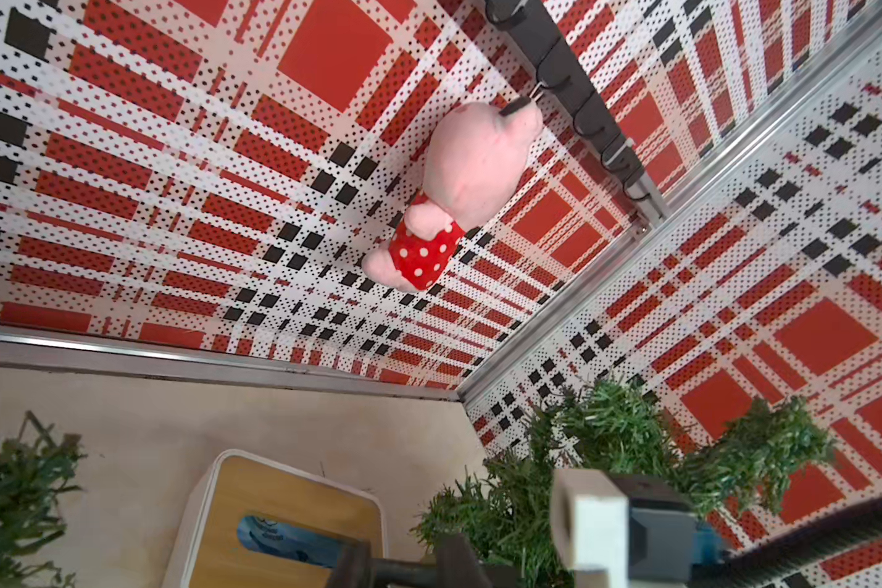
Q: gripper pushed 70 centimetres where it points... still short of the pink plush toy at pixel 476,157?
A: No.
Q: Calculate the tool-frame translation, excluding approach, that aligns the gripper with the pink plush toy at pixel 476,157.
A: Right 6.1 centimetres / up 4.6 centimetres.
